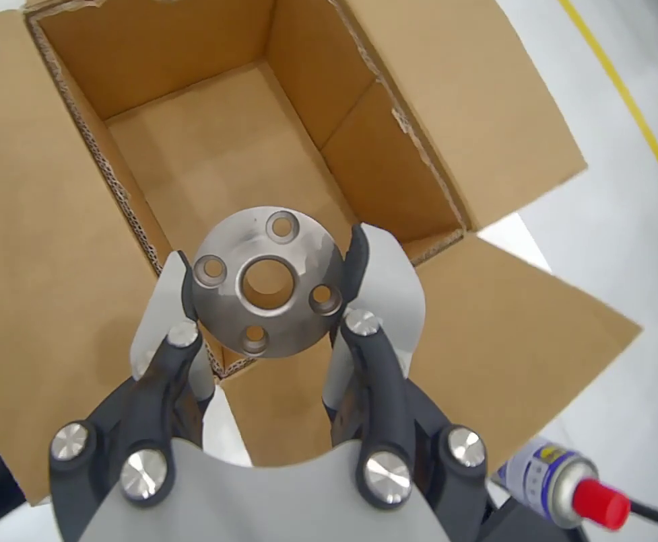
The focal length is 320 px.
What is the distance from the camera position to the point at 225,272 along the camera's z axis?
4.19 inches

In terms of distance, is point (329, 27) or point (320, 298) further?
point (329, 27)

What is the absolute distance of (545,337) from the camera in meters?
0.204

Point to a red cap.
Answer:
(602, 505)

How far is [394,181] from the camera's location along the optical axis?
32.5 centimetres

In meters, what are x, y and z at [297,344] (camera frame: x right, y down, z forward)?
(-0.012, 0.026, 0.115)

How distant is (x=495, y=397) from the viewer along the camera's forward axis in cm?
18.5

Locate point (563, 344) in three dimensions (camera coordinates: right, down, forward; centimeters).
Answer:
(13.4, 4.2, 19.9)

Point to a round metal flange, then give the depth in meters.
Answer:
[302, 257], 0.113 meters

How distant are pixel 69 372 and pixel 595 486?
0.413 metres

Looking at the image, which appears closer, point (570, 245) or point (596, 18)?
point (570, 245)

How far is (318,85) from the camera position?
13.35 inches

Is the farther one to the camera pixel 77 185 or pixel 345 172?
pixel 345 172

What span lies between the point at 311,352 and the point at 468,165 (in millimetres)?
197

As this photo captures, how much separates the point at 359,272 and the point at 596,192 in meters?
1.926

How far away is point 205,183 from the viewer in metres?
0.357

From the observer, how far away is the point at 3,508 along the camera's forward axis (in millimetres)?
433

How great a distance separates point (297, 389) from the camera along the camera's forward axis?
0.202 metres

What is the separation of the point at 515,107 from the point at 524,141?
0.098ft
